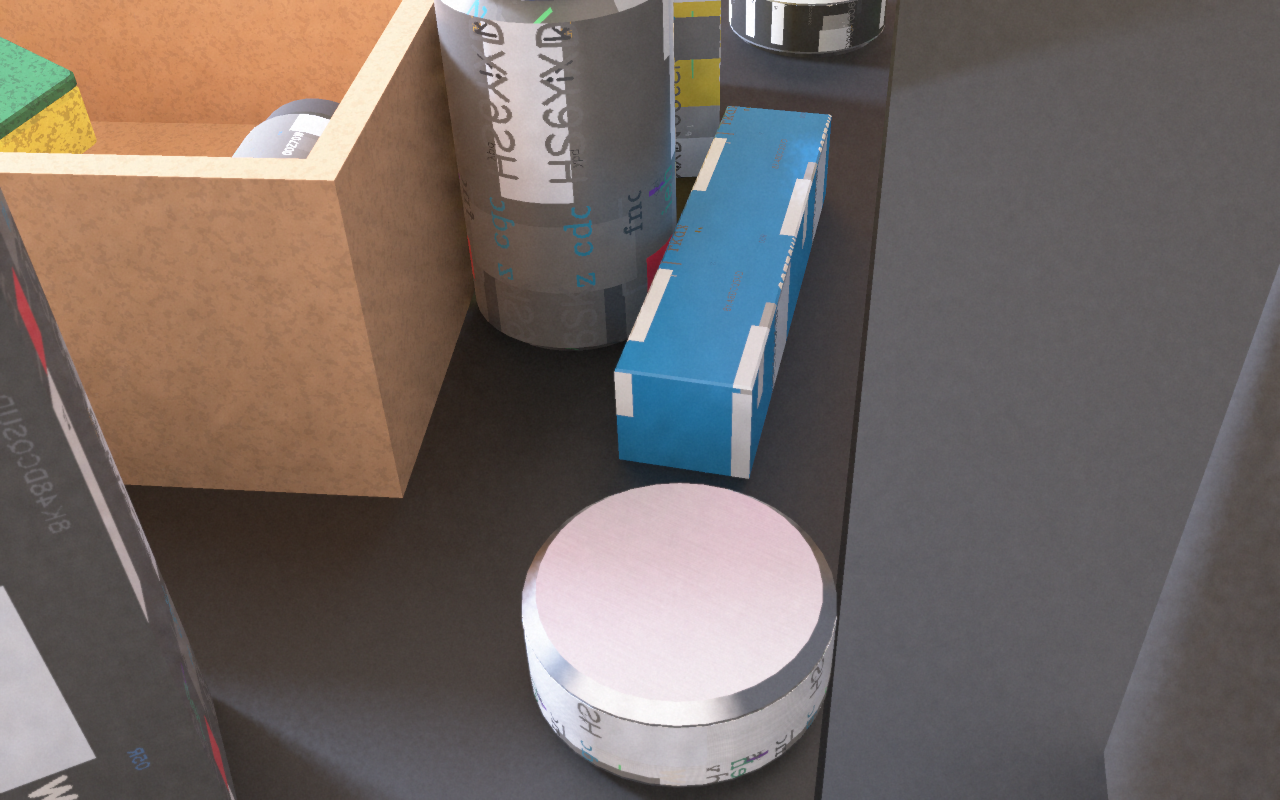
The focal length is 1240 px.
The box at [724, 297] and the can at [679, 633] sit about 5.6 inches from each other.
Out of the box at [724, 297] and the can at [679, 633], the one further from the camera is the box.
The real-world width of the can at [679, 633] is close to 3.2 inches.
